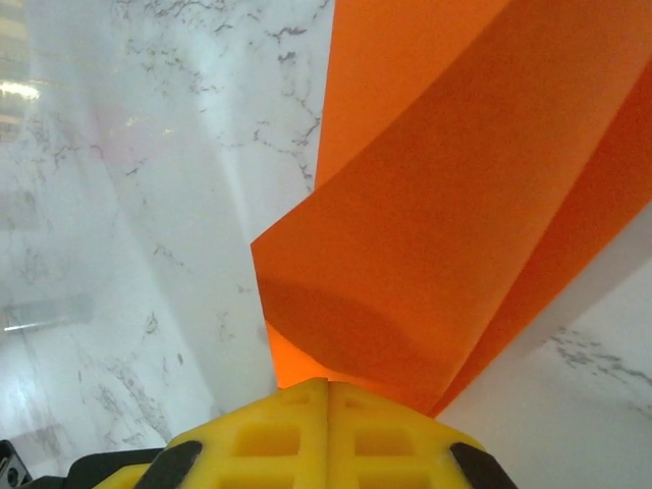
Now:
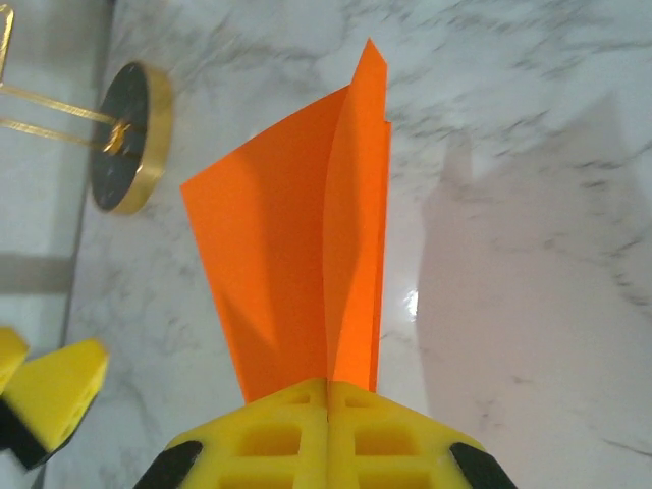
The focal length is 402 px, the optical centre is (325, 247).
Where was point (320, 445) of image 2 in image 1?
on the gripper
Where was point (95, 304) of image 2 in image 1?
out of view
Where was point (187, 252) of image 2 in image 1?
[27, 175]
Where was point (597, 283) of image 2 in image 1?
[290, 177]
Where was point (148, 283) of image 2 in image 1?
[8, 212]
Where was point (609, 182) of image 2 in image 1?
[297, 53]
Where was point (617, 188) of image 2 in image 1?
[303, 60]
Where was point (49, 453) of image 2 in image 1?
out of view
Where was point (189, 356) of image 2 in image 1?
[43, 284]
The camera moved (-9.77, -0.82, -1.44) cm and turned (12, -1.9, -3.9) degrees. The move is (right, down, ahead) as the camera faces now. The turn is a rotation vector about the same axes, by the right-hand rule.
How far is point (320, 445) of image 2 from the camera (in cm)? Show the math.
Same point in image 1: it moves with the camera, so can't triangulate
Estimated depth ≈ 6.3 cm
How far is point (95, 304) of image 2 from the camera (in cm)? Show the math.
Same point in image 1: out of view, so can't triangulate
Estimated depth ≈ 44.6 cm
